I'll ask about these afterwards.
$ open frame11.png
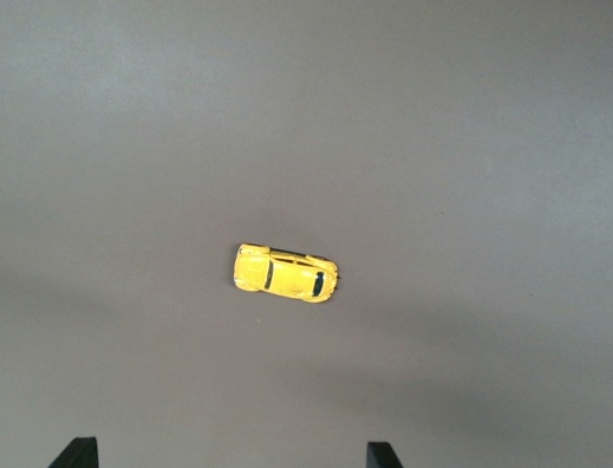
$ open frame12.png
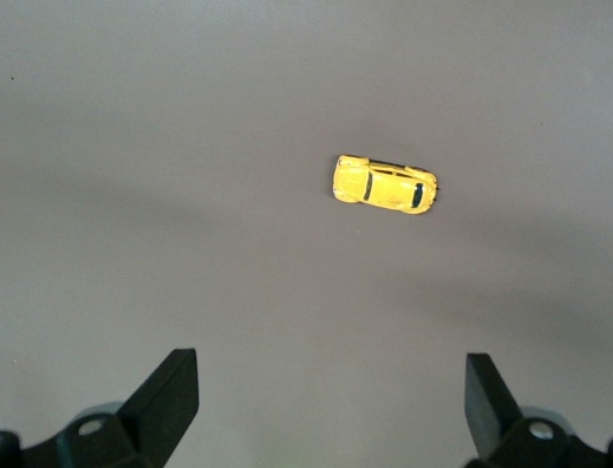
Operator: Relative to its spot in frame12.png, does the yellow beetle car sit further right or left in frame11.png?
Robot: left
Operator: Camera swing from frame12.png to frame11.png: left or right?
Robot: right
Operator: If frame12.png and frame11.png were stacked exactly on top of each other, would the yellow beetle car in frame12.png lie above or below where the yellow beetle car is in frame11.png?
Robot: above
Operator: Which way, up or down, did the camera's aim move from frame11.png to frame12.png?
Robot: down
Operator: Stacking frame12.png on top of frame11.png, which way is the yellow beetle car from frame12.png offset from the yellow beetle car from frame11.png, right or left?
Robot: right
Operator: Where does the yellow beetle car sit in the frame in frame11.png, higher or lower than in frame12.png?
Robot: lower
